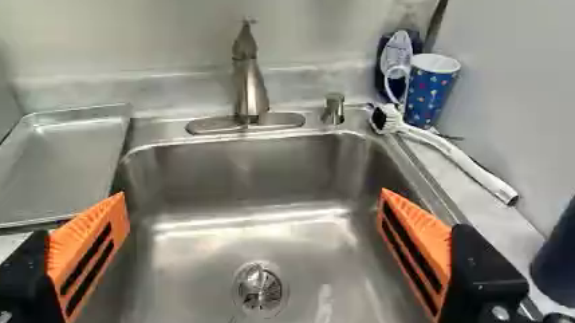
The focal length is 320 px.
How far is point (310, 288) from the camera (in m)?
0.622
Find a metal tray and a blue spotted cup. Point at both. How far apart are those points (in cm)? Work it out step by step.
Metal tray: at (51, 169), depth ≈ 60.9 cm
Blue spotted cup: at (432, 73), depth ≈ 59.7 cm
Offset in the image plane ≈ 74.1 cm
Depth offset = 60.9 − 59.7 = 1.2 cm
Straight-line distance = √(offset in the image plane² + depth offset²) = √(74.1² + 1.2²) = 74.1 cm
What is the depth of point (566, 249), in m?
0.357
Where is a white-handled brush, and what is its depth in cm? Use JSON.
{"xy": [388, 122], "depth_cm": 64.5}
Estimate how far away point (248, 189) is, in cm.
72.5
